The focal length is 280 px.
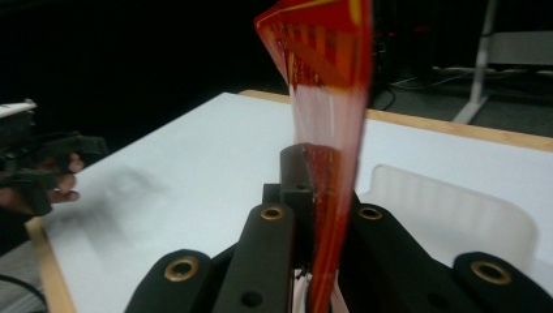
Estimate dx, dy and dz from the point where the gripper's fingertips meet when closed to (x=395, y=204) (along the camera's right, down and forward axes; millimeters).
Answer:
(107, 40, 162)

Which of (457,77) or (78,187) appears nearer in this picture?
(78,187)

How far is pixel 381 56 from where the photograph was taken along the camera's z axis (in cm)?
192.7

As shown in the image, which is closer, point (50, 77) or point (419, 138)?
point (419, 138)

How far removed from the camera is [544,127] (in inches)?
54.05

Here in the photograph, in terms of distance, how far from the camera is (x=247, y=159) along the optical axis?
0.505 metres

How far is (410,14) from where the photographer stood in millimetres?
1850

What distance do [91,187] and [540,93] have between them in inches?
85.40

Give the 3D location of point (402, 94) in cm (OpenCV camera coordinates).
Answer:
(86.9, -42.4, 194.3)

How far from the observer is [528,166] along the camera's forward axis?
1.143 feet

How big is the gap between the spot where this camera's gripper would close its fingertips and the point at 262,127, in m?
0.489

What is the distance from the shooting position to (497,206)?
0.207 meters

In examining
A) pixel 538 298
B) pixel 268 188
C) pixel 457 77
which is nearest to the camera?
pixel 538 298

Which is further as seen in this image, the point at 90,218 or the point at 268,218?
the point at 90,218

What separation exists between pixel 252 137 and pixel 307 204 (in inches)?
19.24

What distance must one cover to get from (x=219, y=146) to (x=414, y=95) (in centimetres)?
173.0

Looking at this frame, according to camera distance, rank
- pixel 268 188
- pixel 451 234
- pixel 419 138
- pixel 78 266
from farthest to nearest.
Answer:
pixel 419 138
pixel 78 266
pixel 451 234
pixel 268 188

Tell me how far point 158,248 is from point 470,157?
43.9 cm

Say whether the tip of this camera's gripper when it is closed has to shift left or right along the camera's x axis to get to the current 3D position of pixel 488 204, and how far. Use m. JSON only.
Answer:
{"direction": "right", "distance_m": 0.151}

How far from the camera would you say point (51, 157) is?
41.1 cm

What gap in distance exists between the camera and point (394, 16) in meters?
1.895

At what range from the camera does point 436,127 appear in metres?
0.473

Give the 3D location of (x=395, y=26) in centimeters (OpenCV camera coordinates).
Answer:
(81.9, -88.5, 192.6)

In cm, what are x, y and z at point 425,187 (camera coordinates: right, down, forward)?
(13.0, 2.7, 24.5)

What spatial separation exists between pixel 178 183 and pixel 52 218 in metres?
0.228

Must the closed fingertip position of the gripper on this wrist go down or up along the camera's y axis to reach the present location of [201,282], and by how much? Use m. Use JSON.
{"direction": "down", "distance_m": 0.017}

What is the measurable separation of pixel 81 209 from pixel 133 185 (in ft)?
0.304
